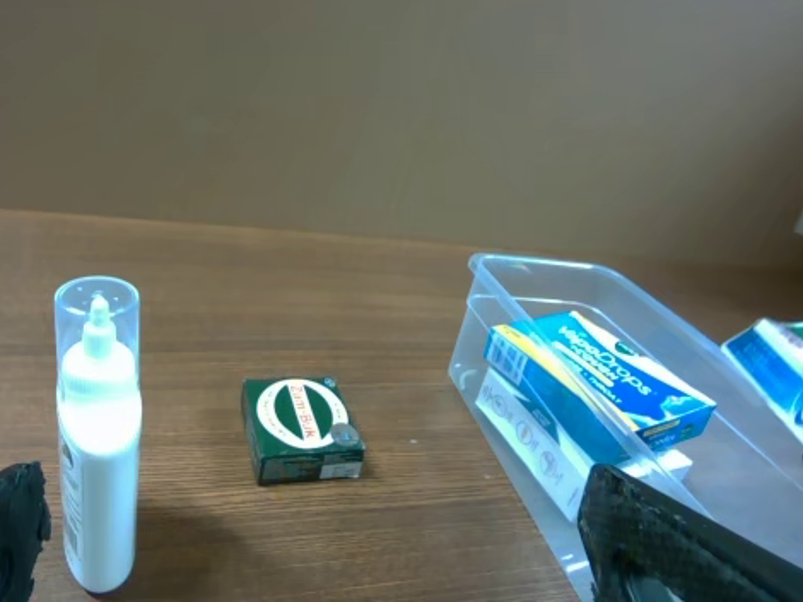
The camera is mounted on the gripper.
the small green box at column 306, row 445 - width - 2.4 inches
